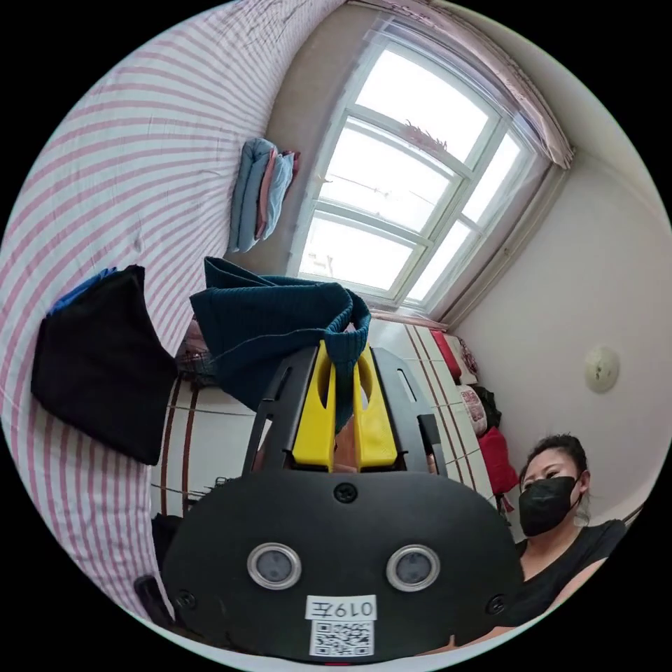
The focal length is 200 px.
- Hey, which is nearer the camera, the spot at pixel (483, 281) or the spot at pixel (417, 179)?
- the spot at pixel (417, 179)
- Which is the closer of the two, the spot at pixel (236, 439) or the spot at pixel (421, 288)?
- the spot at pixel (236, 439)
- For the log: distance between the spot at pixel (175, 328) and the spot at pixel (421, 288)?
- 94.1 in
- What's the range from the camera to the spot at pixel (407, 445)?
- 2.5 in
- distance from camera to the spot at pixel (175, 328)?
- 15.7 in
